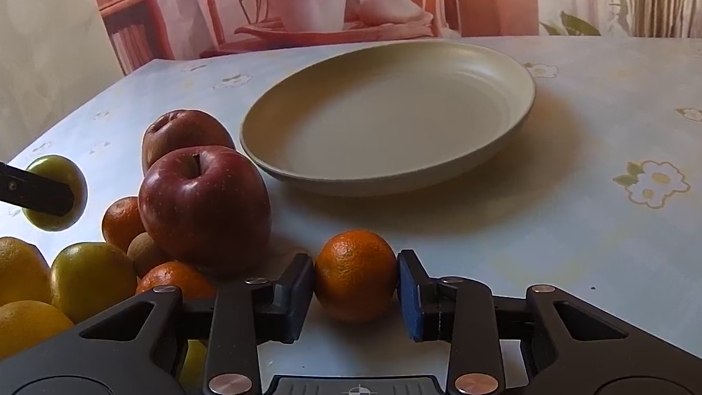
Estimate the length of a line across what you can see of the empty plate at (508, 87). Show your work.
Real size ~ 18.2 cm
Edge pixels: (240, 144), (535, 95)
Size in pixels = sqrt((535 - 240)**2 + (144 - 95)**2) = 299 px
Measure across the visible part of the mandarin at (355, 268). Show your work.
Real size ~ 3.2 cm
Edge pixels: (355, 229), (357, 323)
Size in pixels = sqrt((357 - 355)**2 + (323 - 229)**2) = 94 px
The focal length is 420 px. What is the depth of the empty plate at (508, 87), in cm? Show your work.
Depth = focal length * real size / size in pixels = 420 * 18.2 / 299 = 25.6 cm
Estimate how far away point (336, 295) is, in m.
0.130
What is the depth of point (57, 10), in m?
0.826
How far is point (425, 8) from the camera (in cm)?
53.6
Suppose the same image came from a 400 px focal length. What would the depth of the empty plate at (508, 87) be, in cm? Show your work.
Depth = focal length * real size / size in pixels = 400 * 18.2 / 299 = 24.3 cm
